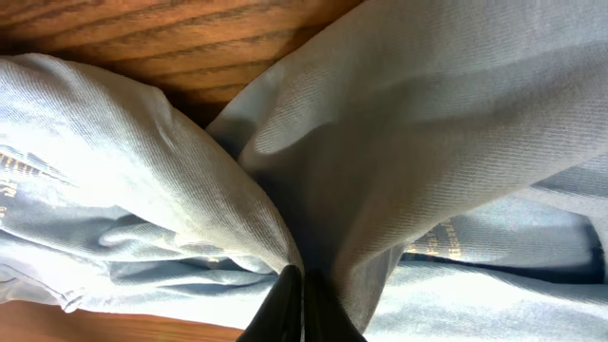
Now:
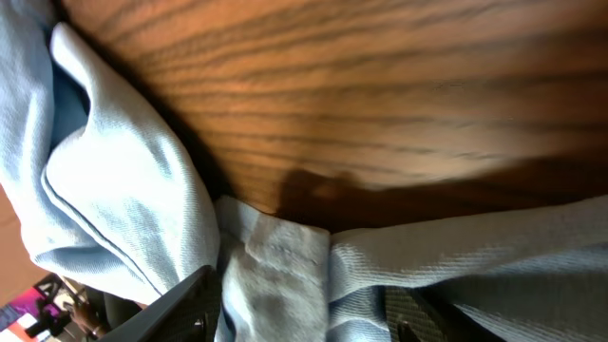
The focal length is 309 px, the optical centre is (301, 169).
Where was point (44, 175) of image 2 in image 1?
out of view
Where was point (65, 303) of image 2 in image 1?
out of view
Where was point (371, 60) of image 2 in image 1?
[83, 27]
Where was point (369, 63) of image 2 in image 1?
[83, 29]
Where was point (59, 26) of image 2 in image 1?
out of view
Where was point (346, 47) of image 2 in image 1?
[66, 20]
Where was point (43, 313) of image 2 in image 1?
out of view
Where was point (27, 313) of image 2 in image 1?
out of view
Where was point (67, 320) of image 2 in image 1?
out of view
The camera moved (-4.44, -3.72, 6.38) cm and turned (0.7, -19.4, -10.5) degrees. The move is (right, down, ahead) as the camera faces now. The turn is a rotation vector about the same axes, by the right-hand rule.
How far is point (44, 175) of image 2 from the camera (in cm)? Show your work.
Match in image 1: out of view, so can't triangulate
Estimated depth: about 14.4 cm
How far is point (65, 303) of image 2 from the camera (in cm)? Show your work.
Match in image 1: out of view, so can't triangulate
Estimated depth: about 221.2 cm
